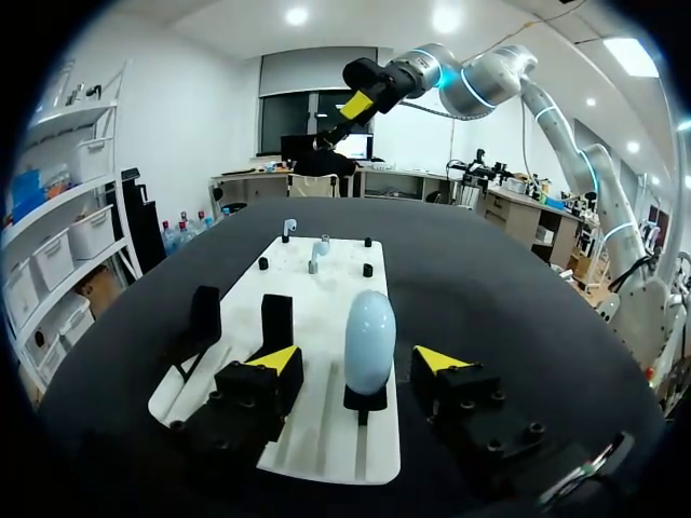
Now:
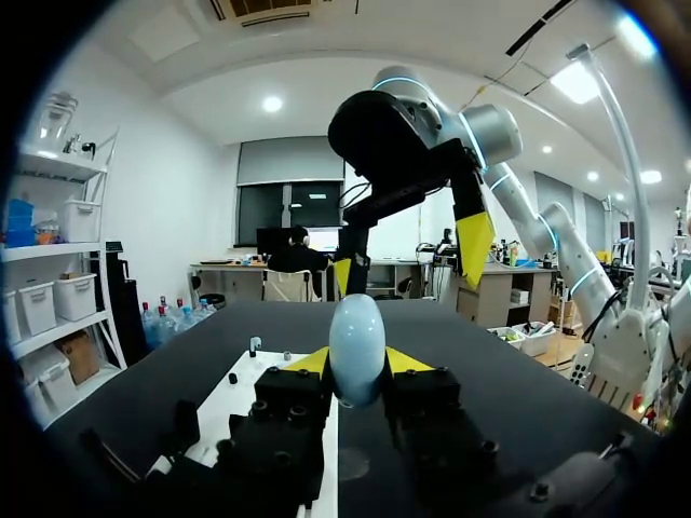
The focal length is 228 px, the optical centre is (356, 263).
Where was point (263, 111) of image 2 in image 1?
[287, 24]
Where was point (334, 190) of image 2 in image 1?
hidden
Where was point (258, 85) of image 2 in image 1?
[279, 2]
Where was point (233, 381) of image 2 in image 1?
[264, 267]
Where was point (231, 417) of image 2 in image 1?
[265, 295]
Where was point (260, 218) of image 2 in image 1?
[284, 126]
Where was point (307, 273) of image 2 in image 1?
[334, 177]
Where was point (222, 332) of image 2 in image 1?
[250, 225]
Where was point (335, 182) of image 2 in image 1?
hidden
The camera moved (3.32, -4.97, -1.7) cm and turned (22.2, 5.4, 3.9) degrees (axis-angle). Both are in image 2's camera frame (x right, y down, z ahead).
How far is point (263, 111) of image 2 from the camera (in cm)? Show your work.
In image 1: (287, 24)
Lens distortion: too large to triangulate
Depth ≈ 200.7 cm
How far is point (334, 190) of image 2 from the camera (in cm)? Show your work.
In image 1: hidden, so can't triangulate
Depth ≈ 300.4 cm
